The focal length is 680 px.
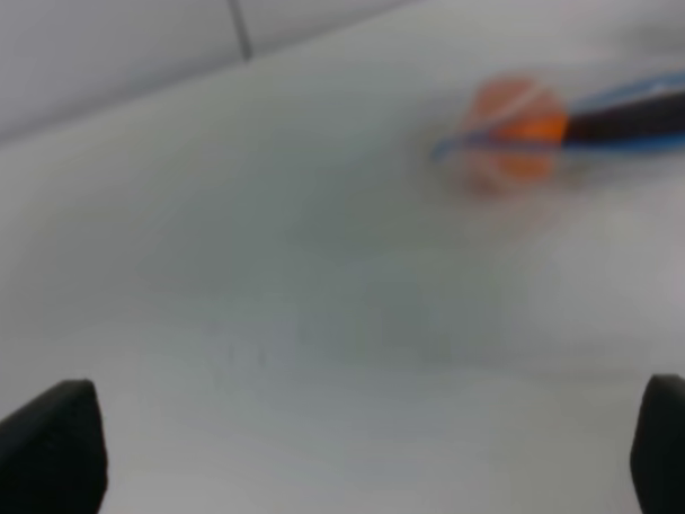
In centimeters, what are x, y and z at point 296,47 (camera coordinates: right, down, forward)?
(-4.1, -18.8, 61.7)

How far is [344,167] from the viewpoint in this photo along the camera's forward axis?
547 mm

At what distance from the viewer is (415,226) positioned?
516 mm

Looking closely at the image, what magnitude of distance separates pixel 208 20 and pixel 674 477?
0.598 m

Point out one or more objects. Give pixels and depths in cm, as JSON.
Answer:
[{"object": "orange fruit", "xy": [515, 125], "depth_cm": 55.0}]

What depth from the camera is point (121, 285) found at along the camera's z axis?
1.693ft

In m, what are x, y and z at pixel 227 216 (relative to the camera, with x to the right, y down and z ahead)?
(-0.090, -0.031, 0.536)

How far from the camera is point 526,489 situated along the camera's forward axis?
42.1 centimetres

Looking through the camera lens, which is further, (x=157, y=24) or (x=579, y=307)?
(x=157, y=24)

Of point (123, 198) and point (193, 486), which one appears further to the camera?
point (123, 198)

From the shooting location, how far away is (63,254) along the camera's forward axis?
534 mm

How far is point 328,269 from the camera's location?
50.5cm

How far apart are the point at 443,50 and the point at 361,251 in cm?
21.0

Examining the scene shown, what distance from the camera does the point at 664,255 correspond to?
485 millimetres

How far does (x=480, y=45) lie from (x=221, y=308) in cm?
31.8

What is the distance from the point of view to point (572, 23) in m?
0.597

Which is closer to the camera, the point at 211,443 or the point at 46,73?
the point at 211,443

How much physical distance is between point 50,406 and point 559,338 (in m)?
0.405
